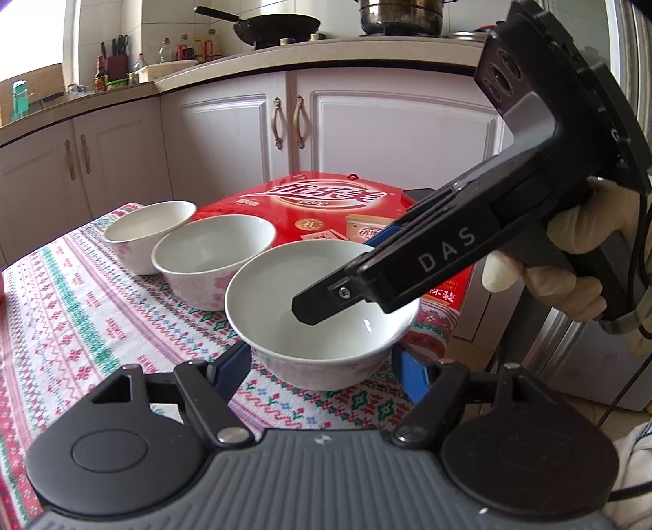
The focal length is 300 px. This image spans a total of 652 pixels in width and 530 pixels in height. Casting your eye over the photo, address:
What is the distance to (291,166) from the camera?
78.6 cm

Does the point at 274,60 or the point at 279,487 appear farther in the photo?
the point at 274,60

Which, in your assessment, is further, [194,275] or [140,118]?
[140,118]

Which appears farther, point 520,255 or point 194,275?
point 194,275

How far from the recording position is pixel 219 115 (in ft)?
2.676

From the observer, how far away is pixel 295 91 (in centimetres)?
67.6

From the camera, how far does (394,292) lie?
104 millimetres

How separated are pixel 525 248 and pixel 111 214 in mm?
601

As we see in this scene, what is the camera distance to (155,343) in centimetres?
21.2

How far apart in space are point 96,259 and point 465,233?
42.2 cm

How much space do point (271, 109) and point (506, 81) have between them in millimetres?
741

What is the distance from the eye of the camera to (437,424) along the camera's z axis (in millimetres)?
62

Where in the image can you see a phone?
(420, 194)

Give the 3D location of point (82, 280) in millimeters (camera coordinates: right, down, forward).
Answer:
(-291, 8, 284)

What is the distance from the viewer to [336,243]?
0.204 m

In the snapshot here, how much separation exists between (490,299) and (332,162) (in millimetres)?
537

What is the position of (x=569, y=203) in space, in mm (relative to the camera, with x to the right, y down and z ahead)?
(110, -32, 100)

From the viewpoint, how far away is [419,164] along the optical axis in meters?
0.626
